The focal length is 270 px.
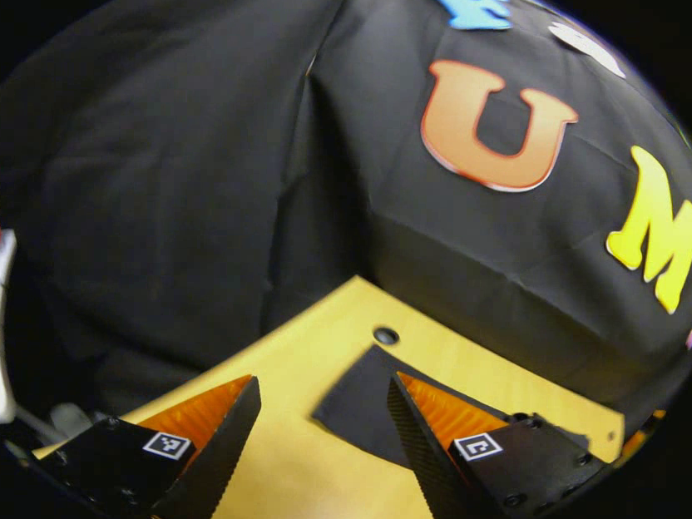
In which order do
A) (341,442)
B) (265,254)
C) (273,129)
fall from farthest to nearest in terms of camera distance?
(265,254) → (273,129) → (341,442)

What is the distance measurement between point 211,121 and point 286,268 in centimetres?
45.1

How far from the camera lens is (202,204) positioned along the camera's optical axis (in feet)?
1.606

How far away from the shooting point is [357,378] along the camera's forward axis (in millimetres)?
335

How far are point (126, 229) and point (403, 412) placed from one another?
57.4cm

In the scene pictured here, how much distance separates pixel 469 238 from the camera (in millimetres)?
475

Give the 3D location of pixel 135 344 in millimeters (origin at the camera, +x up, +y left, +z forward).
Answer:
(-265, 593, 541)

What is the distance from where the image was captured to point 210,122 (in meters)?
0.413

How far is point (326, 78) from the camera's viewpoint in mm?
488

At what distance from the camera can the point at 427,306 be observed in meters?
0.549

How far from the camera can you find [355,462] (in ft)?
0.715

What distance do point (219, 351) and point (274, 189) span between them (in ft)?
1.768

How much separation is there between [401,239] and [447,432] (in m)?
0.480

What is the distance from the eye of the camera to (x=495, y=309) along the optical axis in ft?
1.545

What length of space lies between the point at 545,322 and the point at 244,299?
714 millimetres

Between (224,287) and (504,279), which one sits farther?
(224,287)

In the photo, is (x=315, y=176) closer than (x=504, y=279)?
No

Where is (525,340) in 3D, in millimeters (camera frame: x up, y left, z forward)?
(-185, -380, 444)

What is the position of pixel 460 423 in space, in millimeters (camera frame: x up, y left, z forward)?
(-76, -49, 83)

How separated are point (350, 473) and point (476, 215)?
0.506 metres

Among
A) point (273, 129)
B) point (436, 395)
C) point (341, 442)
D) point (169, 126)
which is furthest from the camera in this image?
point (273, 129)

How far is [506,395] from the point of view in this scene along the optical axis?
1.331 ft
